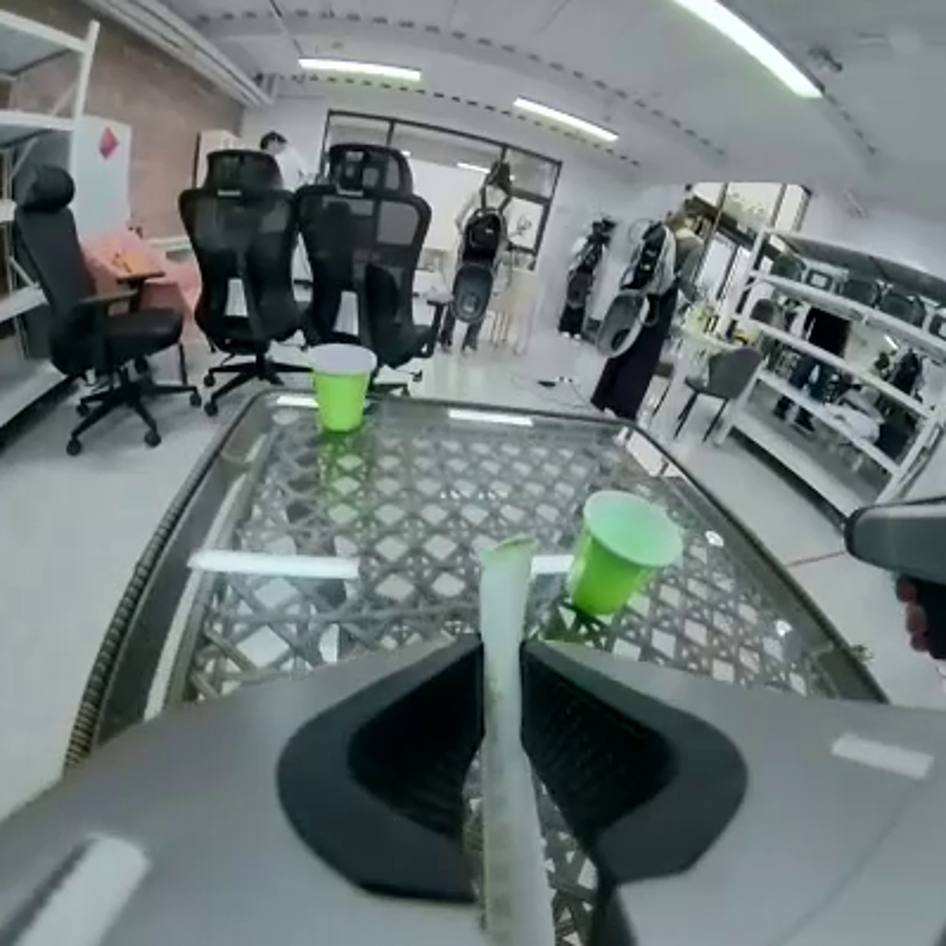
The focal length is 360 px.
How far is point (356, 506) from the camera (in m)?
0.32
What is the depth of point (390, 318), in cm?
129.9
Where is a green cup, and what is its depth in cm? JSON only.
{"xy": [627, 541], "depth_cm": 22.8}
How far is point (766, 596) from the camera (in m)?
0.33
